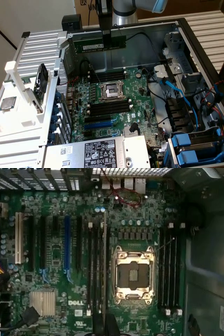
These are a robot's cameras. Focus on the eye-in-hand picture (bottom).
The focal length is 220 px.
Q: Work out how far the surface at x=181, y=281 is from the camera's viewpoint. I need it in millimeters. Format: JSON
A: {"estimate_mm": 397}
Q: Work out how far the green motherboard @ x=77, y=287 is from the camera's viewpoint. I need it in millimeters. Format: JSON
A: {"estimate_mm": 376}
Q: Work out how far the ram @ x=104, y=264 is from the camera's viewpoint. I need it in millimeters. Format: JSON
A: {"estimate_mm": 367}
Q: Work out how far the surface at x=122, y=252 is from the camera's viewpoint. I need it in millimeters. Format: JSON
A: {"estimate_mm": 378}
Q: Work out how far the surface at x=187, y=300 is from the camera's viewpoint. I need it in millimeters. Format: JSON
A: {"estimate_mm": 394}
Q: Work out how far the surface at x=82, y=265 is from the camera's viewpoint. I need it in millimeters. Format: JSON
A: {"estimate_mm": 373}
